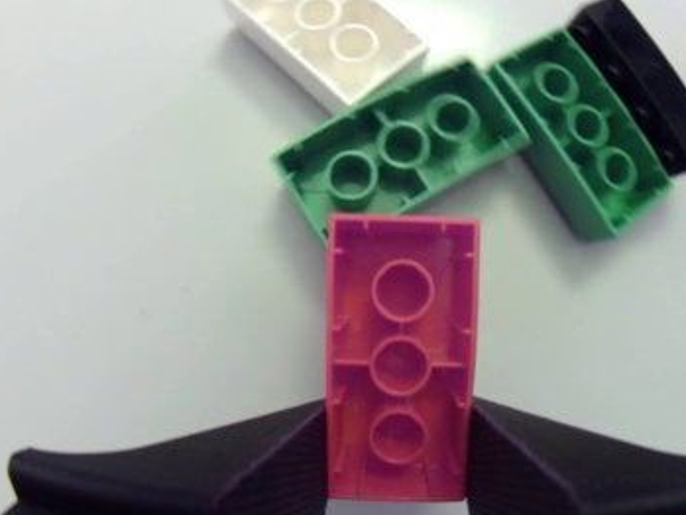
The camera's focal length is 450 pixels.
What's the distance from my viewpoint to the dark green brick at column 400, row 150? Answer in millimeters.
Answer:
Around 118 mm.
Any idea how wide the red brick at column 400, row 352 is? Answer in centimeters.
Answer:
Around 3.2 cm.
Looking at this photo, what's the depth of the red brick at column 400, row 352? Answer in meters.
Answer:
Around 0.096 m.
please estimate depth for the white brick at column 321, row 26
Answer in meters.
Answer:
Around 0.114 m.
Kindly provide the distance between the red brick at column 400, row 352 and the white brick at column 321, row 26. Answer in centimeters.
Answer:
Around 9.5 cm.
